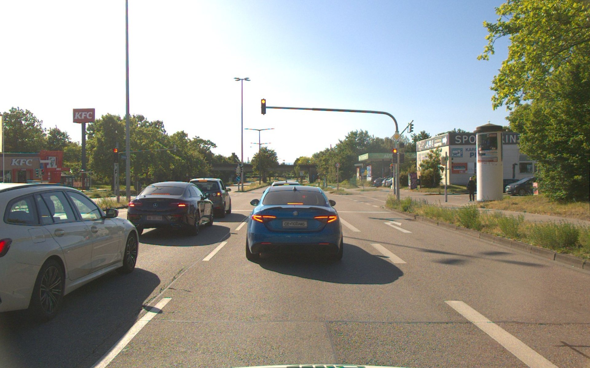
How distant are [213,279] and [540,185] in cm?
1814

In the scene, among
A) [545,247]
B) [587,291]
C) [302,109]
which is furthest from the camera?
[302,109]

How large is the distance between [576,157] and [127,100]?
24.0 metres

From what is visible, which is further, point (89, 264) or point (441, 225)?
point (441, 225)

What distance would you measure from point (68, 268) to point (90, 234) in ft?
2.35

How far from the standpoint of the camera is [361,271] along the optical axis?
8.63 meters

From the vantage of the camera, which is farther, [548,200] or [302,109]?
[302,109]

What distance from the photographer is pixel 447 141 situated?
60054mm

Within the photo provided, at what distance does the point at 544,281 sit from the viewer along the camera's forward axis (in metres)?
7.89

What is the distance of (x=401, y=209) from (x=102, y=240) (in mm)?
19375

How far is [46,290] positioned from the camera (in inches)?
208

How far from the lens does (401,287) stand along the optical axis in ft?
24.0

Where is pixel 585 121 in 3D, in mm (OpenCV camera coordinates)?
(10355, -2063, 17991)

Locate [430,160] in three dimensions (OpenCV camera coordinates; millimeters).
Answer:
(15324, -2329, 58062)

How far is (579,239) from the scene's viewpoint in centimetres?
1066

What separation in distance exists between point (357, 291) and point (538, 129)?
52.9ft

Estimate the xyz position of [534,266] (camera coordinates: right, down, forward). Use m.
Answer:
(4.43, 1.54, 9.35)

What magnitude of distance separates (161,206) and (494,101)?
533 inches

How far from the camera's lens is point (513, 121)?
22288 millimetres

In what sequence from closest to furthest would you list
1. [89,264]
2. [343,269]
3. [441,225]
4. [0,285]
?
[0,285]
[89,264]
[343,269]
[441,225]

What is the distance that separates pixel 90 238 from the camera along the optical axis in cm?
642

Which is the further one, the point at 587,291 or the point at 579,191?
the point at 579,191

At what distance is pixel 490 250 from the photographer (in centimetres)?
1153
